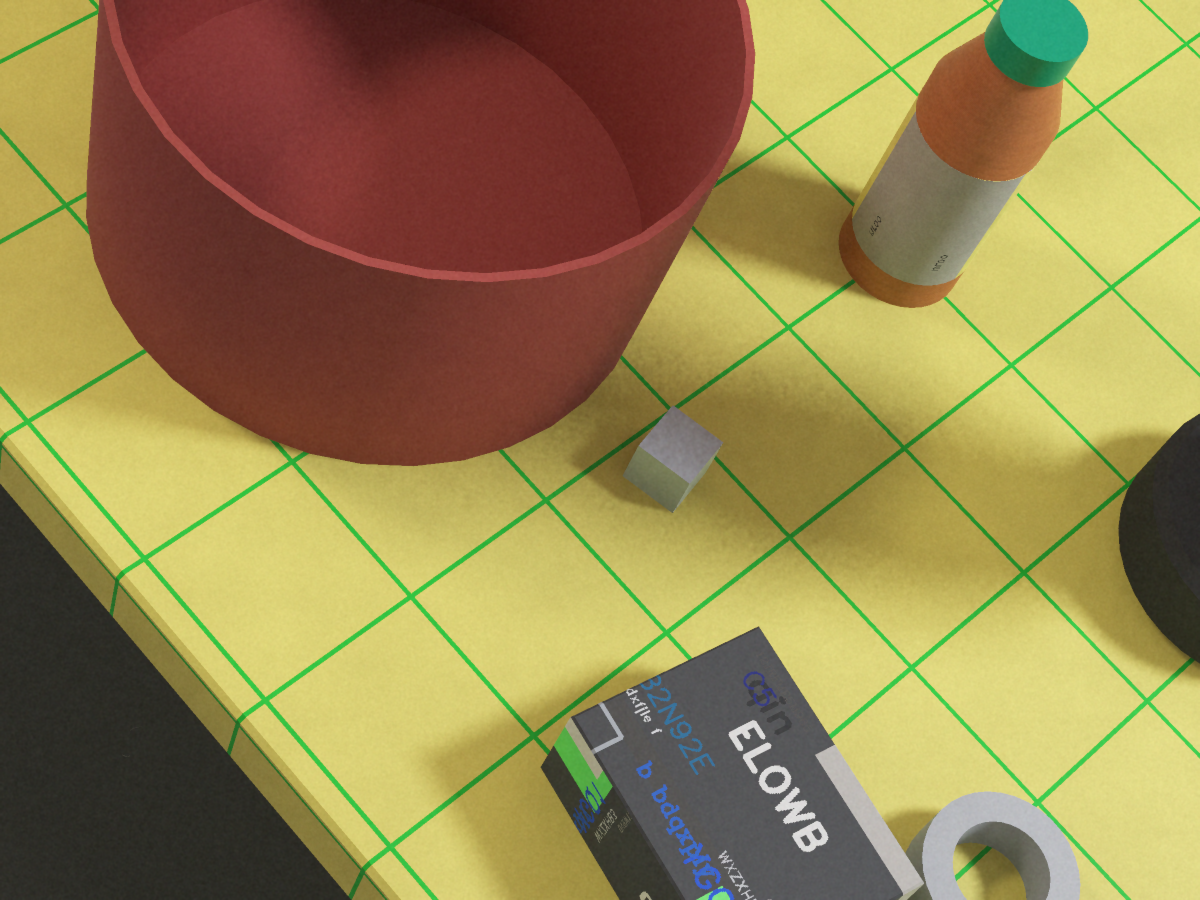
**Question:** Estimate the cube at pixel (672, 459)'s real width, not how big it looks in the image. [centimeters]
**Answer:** 2.2 cm

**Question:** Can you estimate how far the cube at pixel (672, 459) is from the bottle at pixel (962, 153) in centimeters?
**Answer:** 13.8 cm

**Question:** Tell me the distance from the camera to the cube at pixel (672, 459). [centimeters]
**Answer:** 79.1 cm

